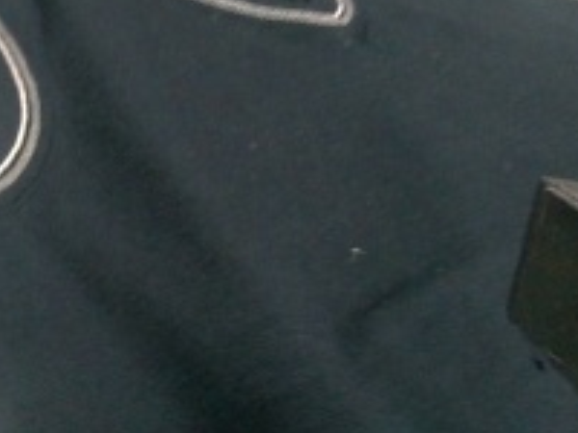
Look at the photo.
Depth-wise, how much farther is point <394, 217> than point <70, 229>?
4.5 centimeters
How far is point <154, 168> from me, looking through this camera?
21.3 centimeters
What is the distance between the camera and point <559, 70>?
34.4 centimeters
what is distance of point <348, 402> to the camera
16.3 centimeters
Where along the depth axis is point <125, 316>, counting from the camera?
16.5 centimeters
In the actual world, point <154, 168> is how far from point <394, 217>?
8.4 centimeters
i need the depth for point <39, 301>
15.9 centimeters
